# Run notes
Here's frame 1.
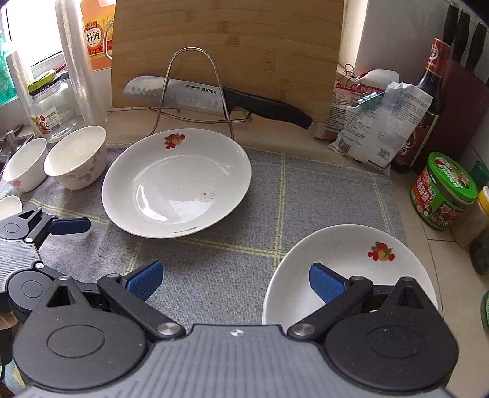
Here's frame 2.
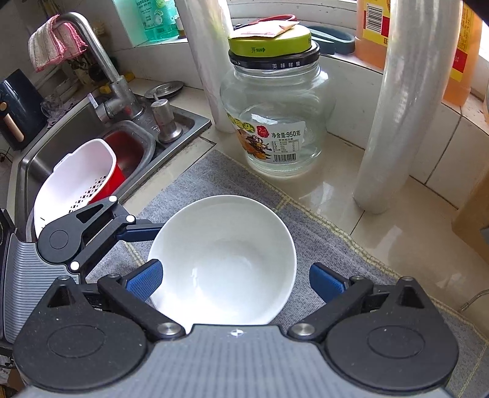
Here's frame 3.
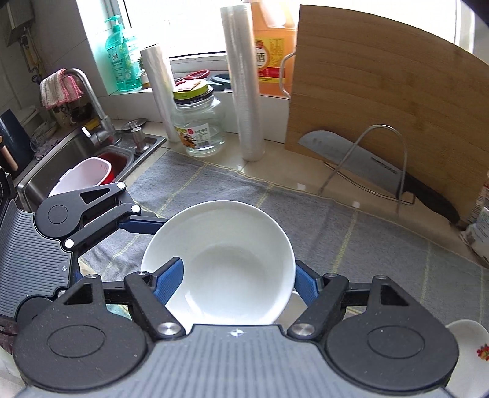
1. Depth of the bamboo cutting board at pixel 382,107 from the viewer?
249 mm
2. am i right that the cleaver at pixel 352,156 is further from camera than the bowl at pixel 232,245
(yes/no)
yes
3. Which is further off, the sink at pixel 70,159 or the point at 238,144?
the sink at pixel 70,159
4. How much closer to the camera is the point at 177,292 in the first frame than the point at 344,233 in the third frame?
111 mm
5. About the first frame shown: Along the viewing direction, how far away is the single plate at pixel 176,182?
284 mm
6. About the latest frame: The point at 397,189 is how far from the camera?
282 mm
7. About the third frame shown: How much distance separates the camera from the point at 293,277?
120 mm
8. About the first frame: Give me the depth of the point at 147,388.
32 mm
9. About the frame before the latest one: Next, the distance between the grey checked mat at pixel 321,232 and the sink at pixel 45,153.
836 mm
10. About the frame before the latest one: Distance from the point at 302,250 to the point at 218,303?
87 mm
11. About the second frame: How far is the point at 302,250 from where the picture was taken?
197 mm
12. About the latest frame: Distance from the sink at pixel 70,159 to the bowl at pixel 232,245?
976 mm
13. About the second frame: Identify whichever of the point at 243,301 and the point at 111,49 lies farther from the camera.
the point at 111,49
